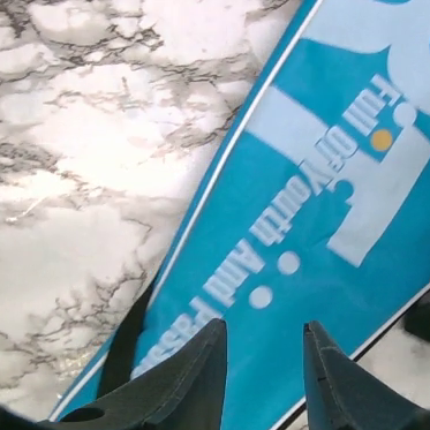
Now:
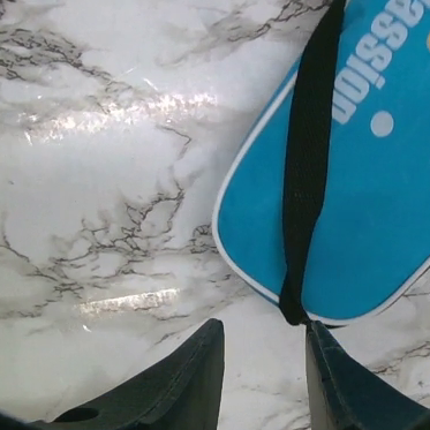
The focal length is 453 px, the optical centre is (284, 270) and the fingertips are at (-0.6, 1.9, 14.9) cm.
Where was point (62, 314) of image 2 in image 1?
[37, 384]
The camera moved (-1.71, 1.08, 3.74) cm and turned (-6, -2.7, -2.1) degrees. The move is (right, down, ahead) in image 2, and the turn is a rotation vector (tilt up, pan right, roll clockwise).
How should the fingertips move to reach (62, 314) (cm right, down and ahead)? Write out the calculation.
In image 1: (37, 384)
Lens distortion: small, but the point shifts too little to triangulate reliably
Depth ≈ 24.8 cm
Right of the camera = (x − centre x) × depth / focal length = (62 − 284) × 24.8 / 453 = -12.2 cm
Down from the camera = (y − centre y) × depth / focal length = (314 − 270) × 24.8 / 453 = 2.4 cm
From the fingertips = (right, down, depth) − fingertips = (-12.2, 2.4, 24.8) − (-0.6, 1.9, 14.9) = (-11.6, 0.5, 9.9) cm
Between the fingers? no
